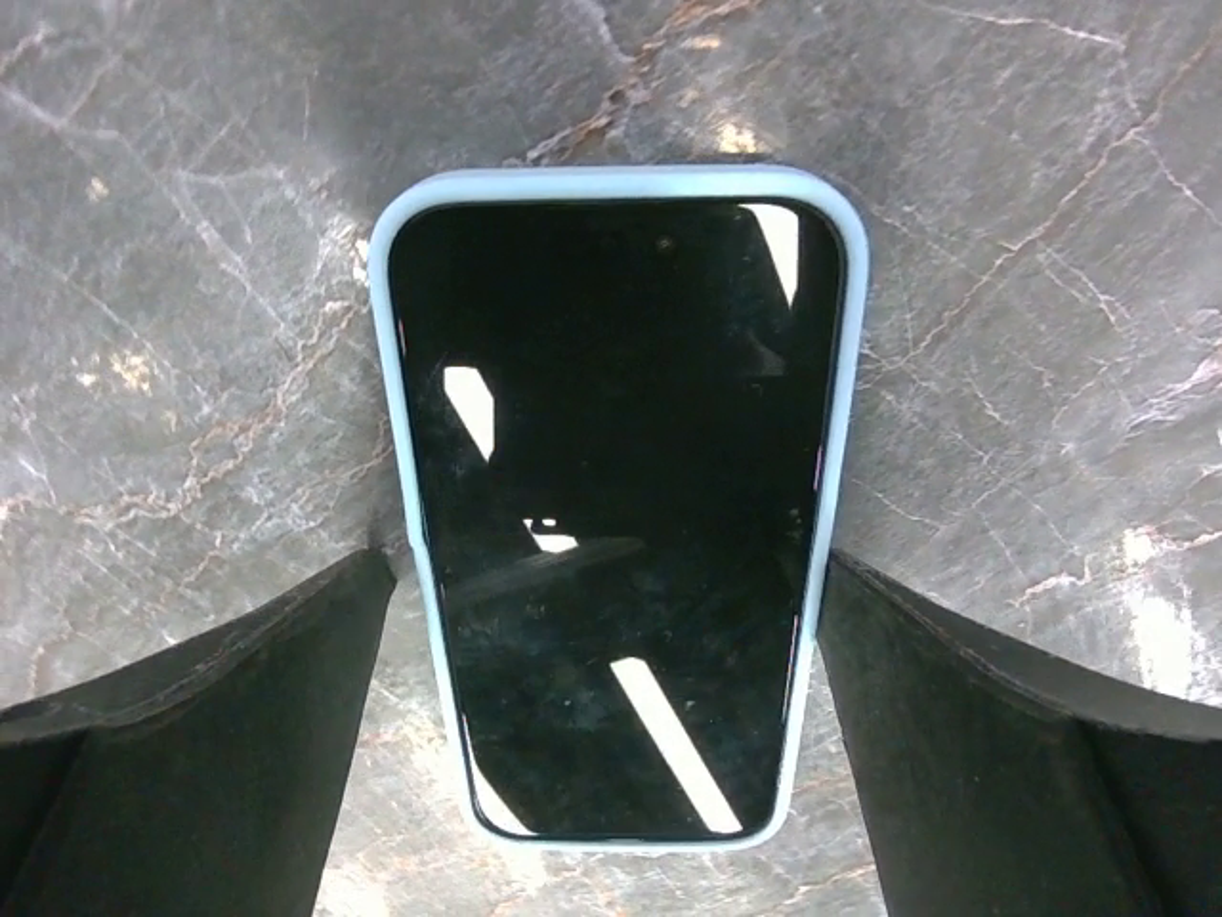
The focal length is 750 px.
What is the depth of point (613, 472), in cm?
12.9
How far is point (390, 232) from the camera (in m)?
0.11
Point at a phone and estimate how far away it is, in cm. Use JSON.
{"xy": [617, 348], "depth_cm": 11.9}
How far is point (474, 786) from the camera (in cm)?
16.7
